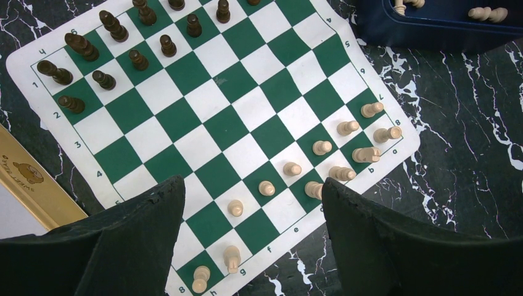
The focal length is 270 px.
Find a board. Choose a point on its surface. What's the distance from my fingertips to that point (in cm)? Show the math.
Where the fingertips would meet: at (252, 182), depth ≈ 14.9 cm
Board: at (227, 109), depth ≈ 29.2 cm
Forward = object depth − fingertip depth = 29.2 − 14.9 = 14.3 cm
Right of the fingertips ≈ -2.9 cm
Down from the fingertips ≈ -6.3 cm
Distance = √(forward² + right² + down²) = √(14.3² + (-2.9)² + (-6.3)²) = 15.9 cm
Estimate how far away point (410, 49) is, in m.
0.326
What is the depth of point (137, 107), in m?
0.281
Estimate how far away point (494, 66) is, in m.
0.339
